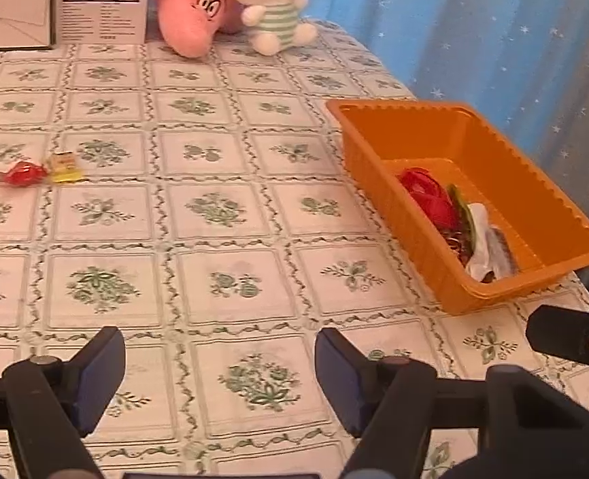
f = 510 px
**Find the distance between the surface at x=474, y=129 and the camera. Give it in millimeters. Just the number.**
584

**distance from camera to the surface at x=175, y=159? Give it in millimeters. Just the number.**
492

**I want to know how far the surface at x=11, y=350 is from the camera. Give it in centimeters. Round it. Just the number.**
30

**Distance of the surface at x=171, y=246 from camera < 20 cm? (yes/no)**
no

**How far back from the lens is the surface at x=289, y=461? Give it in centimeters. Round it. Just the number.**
30

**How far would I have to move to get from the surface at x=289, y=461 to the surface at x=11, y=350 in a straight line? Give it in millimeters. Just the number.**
197

